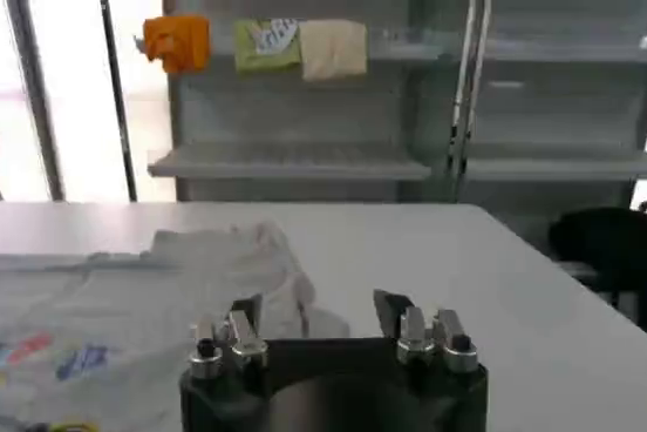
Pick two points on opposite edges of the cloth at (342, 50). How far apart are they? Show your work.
Actual size: about 18.7 cm
Opposite edges: (301, 50), (366, 50)
Size in pixels = 366 - 301 = 65 px
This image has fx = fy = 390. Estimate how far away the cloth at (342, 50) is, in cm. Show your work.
Depth = focal length * actual size / size in pixels = 390 * 18.7 / 65 = 112.2 cm
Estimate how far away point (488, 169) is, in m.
1.276
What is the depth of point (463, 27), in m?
1.021
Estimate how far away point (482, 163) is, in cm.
132.0
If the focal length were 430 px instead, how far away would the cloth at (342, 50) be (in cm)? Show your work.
Depth = focal length * actual size / size in pixels = 430 * 18.7 / 65 = 123.7 cm
